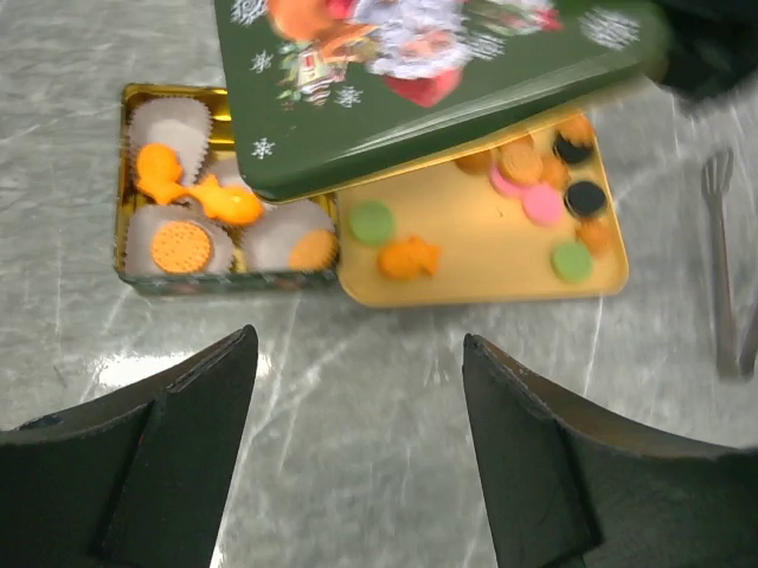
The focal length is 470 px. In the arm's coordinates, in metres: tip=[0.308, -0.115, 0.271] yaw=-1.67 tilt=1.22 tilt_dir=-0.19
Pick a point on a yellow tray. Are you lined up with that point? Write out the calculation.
Yellow tray: at (495, 253)
Going straight down, the gripper lands at: (297, 403)
Offset right in the picture: about 0.185 m
Offset up in the picture: about 0.152 m
Picture right, in the arm's axes = (cos(yaw), sin(yaw)) = (cos(-1.67), sin(-1.67)) = (-0.099, -0.995)
Picture up, in the arm's axes = (-sin(yaw), cos(yaw)) = (0.995, -0.099)
Move = offset right * picture right + offset up * picture up = 0.185 * (-0.099, -0.995) + 0.152 * (0.995, -0.099) = (0.133, -0.199) m
New position = tip + move = (0.308, -0.115) + (0.133, -0.199) = (0.441, -0.314) m
Length of the move = sqrt(0.133^2 + (-0.199)^2) = 0.239 m
Lined up (within 0.02 m)? 0.239 >= 0.02, so no
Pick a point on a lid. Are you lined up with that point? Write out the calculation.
Lid: at (348, 89)
Going straight down, the gripper lands at: (297, 403)
Offset right in the picture: about -0.007 m (measured in the arm's xy plane; from this camera angle, the point appears right of the landing spot)
Offset up in the picture: about 0.101 m
Picture right, in the arm's axes = (cos(yaw), sin(yaw)) = (cos(-1.67), sin(-1.67)) = (-0.099, -0.995)
Picture up, in the arm's axes = (-sin(yaw), cos(yaw)) = (0.995, -0.099)
Move = offset right * picture right + offset up * picture up = -0.007 * (-0.099, -0.995) + 0.101 * (0.995, -0.099) = (0.101, -0.003) m
New position = tip + move = (0.308, -0.115) + (0.101, -0.003) = (0.409, -0.118) m
Length of the move = sqrt(0.101^2 + (-0.003)^2) = 0.101 m
Lined up (within 0.02 m)? 0.101 >= 0.02, so no
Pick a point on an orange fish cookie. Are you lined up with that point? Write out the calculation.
Orange fish cookie: at (409, 259)
Going straight down, the gripper lands at: (297, 403)
Offset right in the picture: about 0.091 m
Offset up in the picture: about 0.130 m
Picture right, in the arm's axes = (cos(yaw), sin(yaw)) = (cos(-1.67), sin(-1.67)) = (-0.099, -0.995)
Picture up, in the arm's axes = (-sin(yaw), cos(yaw)) = (0.995, -0.099)
Move = offset right * picture right + offset up * picture up = 0.091 * (-0.099, -0.995) + 0.130 * (0.995, -0.099) = (0.120, -0.103) m
New position = tip + move = (0.308, -0.115) + (0.120, -0.103) = (0.428, -0.218) m
Length of the move = sqrt(0.120^2 + (-0.103)^2) = 0.158 m
Lined up (within 0.02 m)? 0.158 >= 0.02, so no
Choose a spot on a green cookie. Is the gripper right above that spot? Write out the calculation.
Green cookie: at (372, 219)
Going straight down, the gripper lands at: (297, 403)
Offset right in the picture: about 0.056 m
Offset up in the picture: about 0.169 m
Picture right, in the arm's axes = (cos(yaw), sin(yaw)) = (cos(-1.67), sin(-1.67)) = (-0.099, -0.995)
Picture up, in the arm's axes = (-sin(yaw), cos(yaw)) = (0.995, -0.099)
Move = offset right * picture right + offset up * picture up = 0.056 * (-0.099, -0.995) + 0.169 * (0.995, -0.099) = (0.163, -0.072) m
New position = tip + move = (0.308, -0.115) + (0.163, -0.072) = (0.471, -0.187) m
Length of the move = sqrt(0.163^2 + (-0.072)^2) = 0.178 m
Lined up (within 0.02 m)? 0.178 >= 0.02, so no
